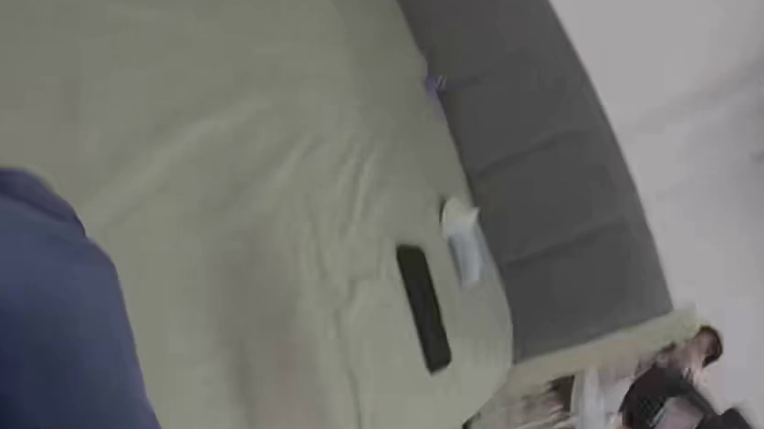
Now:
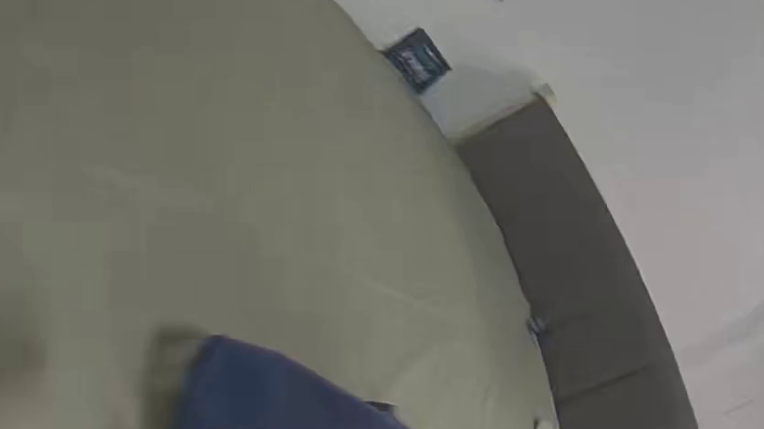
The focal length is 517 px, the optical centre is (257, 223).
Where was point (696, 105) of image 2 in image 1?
out of view
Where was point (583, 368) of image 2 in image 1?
[498, 133]
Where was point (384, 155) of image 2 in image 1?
out of view
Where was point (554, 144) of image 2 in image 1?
out of view
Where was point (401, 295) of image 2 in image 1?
[185, 24]
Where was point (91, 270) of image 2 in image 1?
out of view
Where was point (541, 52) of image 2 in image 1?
out of view
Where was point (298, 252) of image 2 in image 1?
out of view
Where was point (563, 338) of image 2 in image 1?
[471, 98]
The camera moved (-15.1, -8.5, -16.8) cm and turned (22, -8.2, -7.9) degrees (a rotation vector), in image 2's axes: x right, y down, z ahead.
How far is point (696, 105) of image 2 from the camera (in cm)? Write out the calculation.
In image 1: out of view, so can't triangulate
Estimated depth ≈ 141.4 cm
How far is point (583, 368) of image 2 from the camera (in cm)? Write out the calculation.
In image 1: (498, 133)
Lens distortion: too large to triangulate
Estimated depth ≈ 91.3 cm
